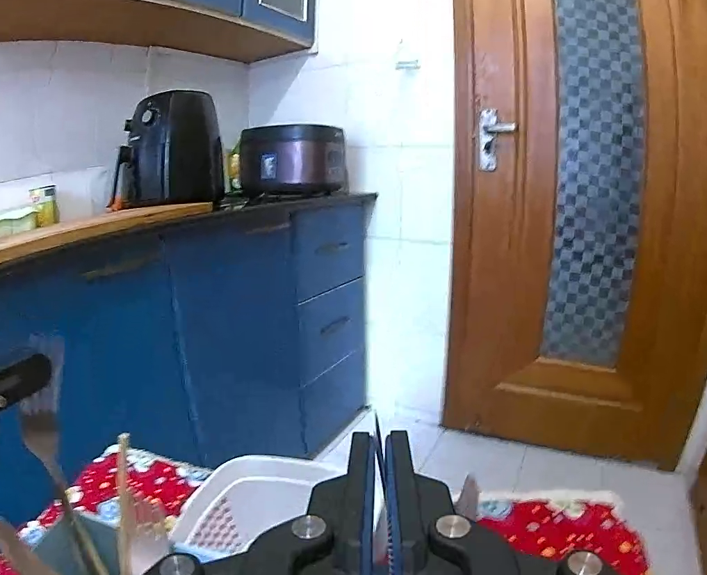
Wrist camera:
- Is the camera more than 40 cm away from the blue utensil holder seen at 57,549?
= no
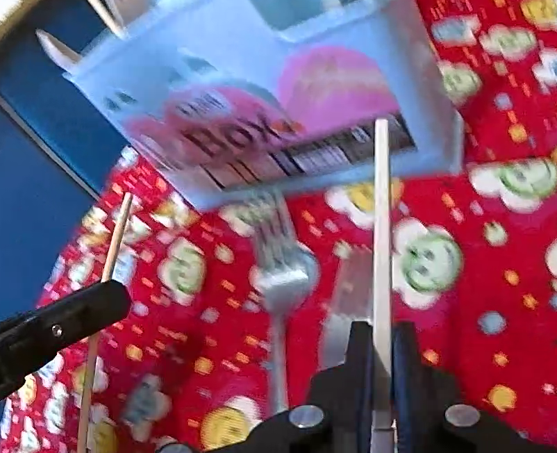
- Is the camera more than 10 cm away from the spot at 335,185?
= yes
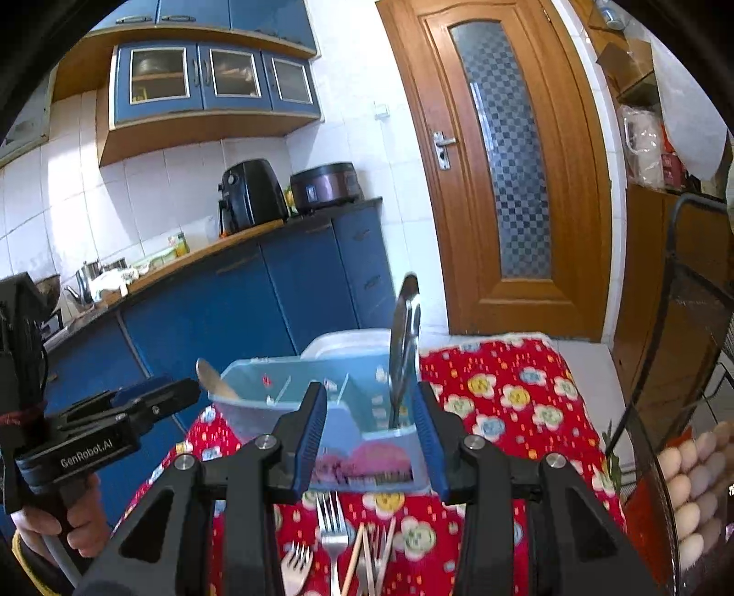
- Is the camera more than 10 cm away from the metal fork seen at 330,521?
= yes
